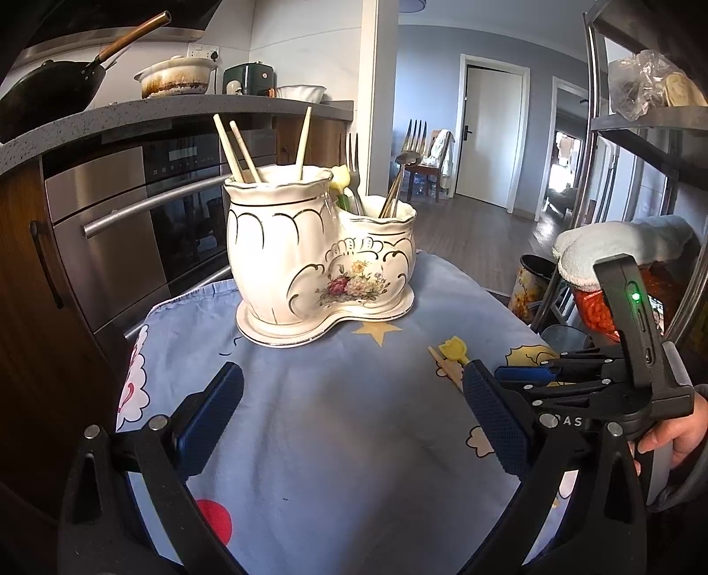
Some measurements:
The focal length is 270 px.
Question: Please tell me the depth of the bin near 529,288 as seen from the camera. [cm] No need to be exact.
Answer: It's about 95 centimetres away.

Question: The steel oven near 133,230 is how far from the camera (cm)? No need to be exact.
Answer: 37 centimetres, roughly.

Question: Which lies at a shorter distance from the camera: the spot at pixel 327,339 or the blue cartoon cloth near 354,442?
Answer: Pretty sure it's the blue cartoon cloth near 354,442.

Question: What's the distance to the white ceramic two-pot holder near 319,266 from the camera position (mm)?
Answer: 200 millimetres or so.

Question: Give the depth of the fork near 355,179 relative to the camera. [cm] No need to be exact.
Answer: About 27 centimetres.

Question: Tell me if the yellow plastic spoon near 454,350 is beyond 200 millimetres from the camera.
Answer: Yes

